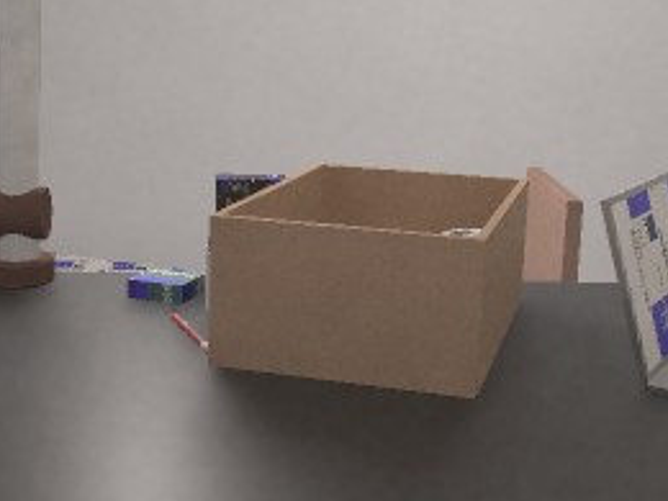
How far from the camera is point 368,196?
1539 millimetres

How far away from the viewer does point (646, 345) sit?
118.4 cm

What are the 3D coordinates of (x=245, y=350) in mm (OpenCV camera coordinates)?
(-97, 110, 1210)

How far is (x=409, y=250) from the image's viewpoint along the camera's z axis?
3.712ft

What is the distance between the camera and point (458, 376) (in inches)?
45.14

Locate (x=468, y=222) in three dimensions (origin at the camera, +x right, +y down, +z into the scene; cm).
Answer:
(18.7, -3.9, 150.7)

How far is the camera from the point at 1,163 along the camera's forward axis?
149.5cm

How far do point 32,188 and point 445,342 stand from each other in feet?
2.19

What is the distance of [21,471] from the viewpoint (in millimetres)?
954

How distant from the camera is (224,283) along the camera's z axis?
3.935ft

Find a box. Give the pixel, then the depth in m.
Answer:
(165,286), 1.454 m

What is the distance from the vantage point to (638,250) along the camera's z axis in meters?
1.21
